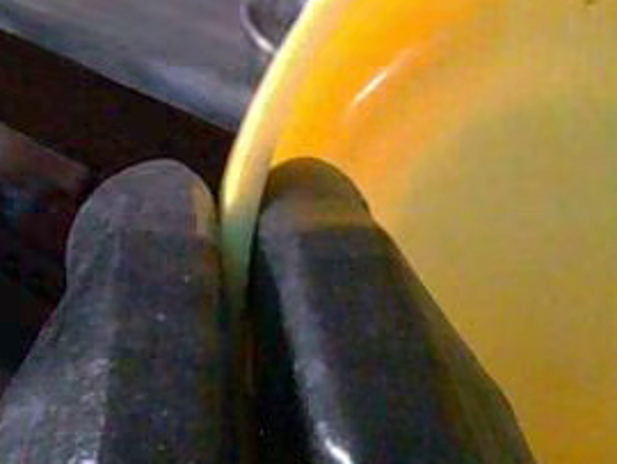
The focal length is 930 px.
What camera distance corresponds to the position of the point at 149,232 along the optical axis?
0.074 meters

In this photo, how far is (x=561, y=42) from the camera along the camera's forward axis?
135 mm

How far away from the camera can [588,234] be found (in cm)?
13.9

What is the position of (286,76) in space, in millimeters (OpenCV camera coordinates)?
(-2, -15, 85)

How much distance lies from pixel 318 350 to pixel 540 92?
8.1 centimetres

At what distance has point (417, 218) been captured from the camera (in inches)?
5.11

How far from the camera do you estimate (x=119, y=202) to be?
0.079 metres

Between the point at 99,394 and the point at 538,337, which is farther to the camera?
the point at 538,337

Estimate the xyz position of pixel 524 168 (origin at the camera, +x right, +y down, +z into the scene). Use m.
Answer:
(0.030, -0.009, 0.135)

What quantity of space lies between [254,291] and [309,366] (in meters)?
0.013

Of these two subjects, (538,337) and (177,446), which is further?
(538,337)

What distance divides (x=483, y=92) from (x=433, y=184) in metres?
0.015

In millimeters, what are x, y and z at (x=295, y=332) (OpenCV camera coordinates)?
(-1, 7, 69)

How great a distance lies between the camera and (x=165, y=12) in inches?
21.13

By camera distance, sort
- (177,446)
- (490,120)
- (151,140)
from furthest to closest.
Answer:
(151,140), (490,120), (177,446)

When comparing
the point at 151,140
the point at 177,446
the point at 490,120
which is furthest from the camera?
the point at 151,140

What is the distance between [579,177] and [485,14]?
0.027m

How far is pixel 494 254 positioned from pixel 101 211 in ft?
0.232

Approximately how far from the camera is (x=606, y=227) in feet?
0.460

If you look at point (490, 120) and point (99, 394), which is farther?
point (490, 120)

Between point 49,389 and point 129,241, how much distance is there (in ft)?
0.051

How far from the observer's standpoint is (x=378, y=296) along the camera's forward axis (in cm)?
7.0

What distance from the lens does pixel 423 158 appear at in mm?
130
